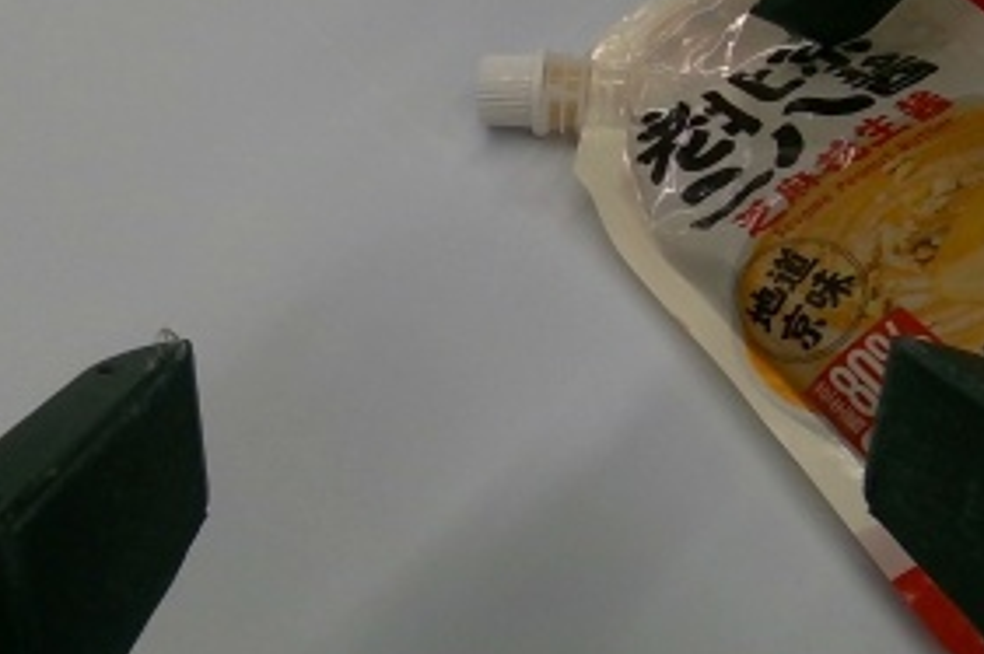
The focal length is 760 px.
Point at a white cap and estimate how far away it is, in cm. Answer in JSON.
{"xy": [530, 85], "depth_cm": 18.3}
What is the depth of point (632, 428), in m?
0.151
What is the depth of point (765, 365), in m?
0.147
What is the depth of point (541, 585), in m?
0.140
